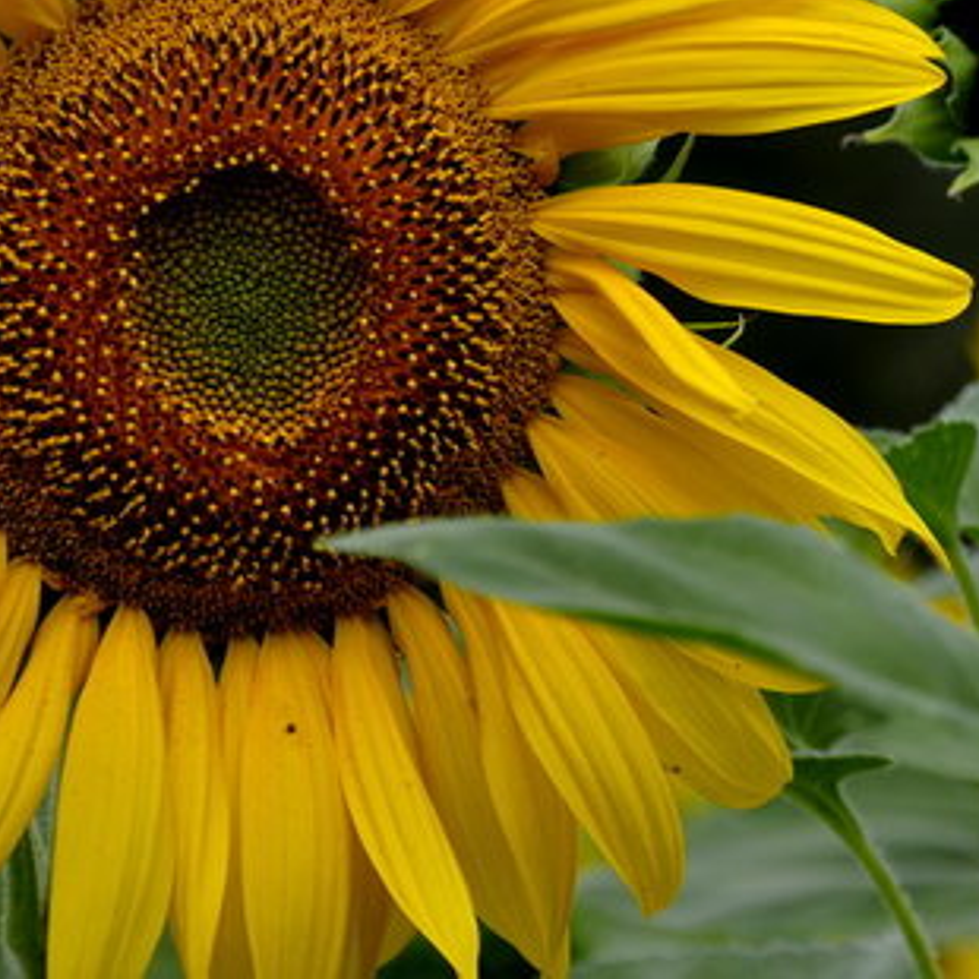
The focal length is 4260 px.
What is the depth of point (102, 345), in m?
0.650
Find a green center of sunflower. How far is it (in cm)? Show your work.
Position in the image: (228, 301)
Endpoints: (52, 573), (412, 30)
Apparent span = √((412 − 52)² + (573 − 30)²) = 651 px
True span ≈ 9.9 cm
Distance from the camera = focal length × true span ÷ apparent span = 4260 × 9.9 ÷ 651 = 64.8 cm
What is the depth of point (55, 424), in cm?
64.2
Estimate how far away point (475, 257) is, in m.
0.646
